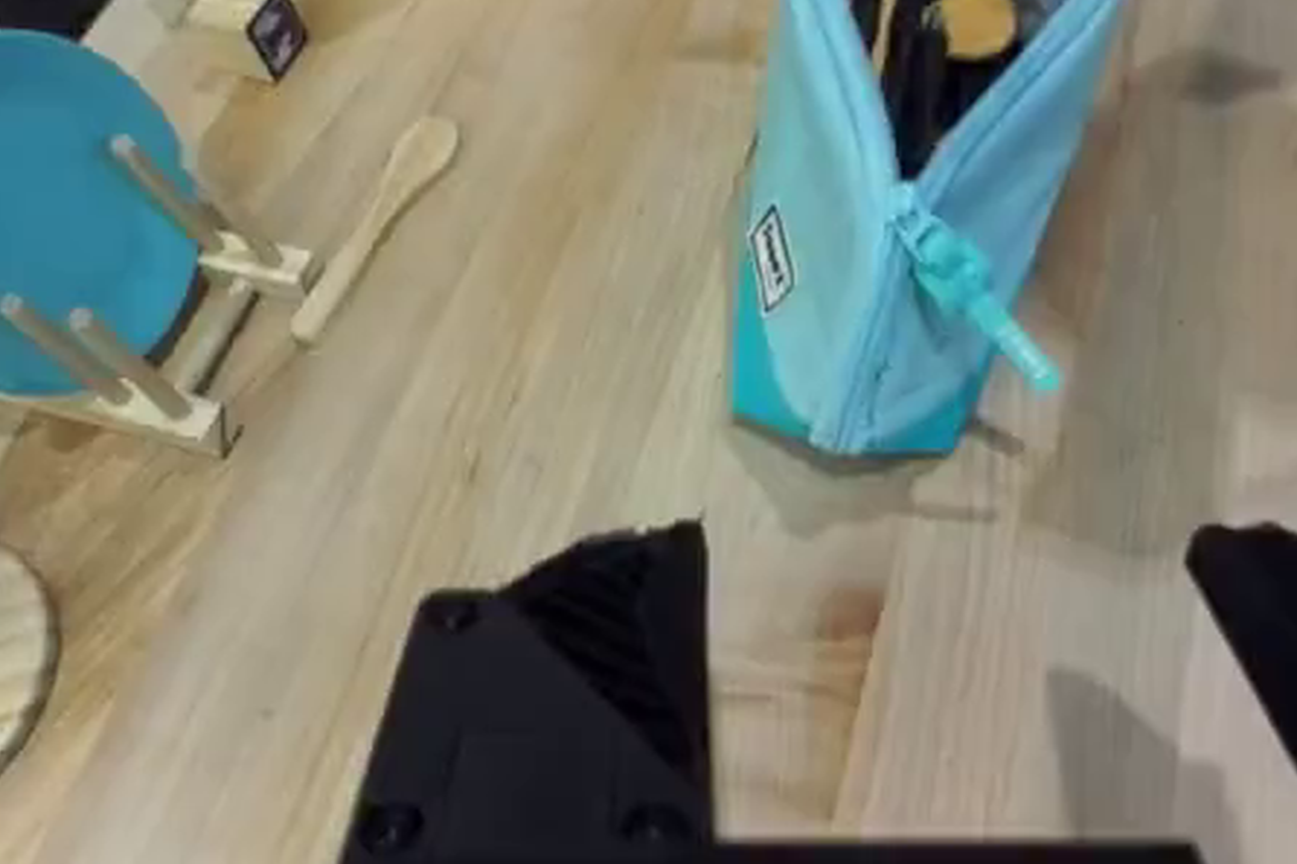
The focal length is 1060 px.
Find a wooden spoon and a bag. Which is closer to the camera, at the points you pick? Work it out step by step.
Wooden spoon: at (420, 158), depth ~ 42.7 cm
Bag: at (885, 266), depth ~ 28.7 cm
Depths: 28.7 < 42.7
Answer: bag
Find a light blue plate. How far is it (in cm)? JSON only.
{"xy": [1, 210], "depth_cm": 33.0}
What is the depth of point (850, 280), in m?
0.298
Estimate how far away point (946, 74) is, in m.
0.388
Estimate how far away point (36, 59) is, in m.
0.329
